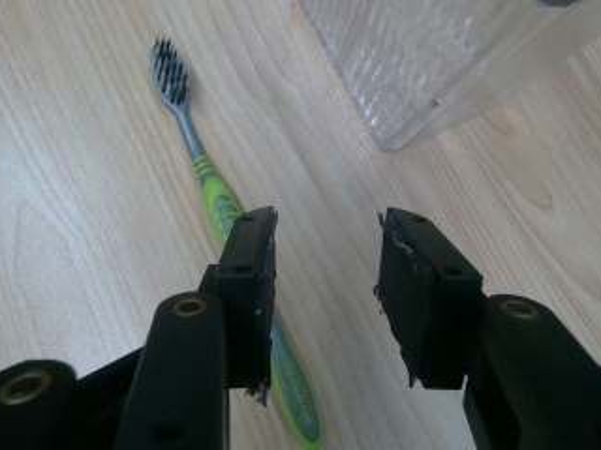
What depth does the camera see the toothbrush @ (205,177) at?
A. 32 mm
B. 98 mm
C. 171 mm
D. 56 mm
C
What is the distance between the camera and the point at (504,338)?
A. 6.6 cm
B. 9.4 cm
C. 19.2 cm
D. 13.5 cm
A
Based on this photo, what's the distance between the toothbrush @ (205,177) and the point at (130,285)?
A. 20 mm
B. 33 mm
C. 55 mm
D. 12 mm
C
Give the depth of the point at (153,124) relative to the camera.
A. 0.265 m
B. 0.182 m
B
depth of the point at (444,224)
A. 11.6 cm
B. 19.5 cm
B
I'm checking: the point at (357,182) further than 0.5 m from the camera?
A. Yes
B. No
B
